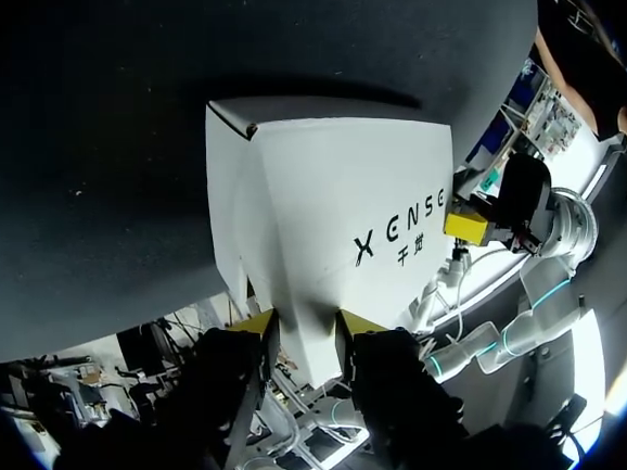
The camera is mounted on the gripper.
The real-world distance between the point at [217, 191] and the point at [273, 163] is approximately 54 mm.
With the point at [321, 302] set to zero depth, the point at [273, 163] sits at -38 mm.
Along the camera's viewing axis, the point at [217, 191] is 108 mm out.
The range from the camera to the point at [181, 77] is 65 mm.
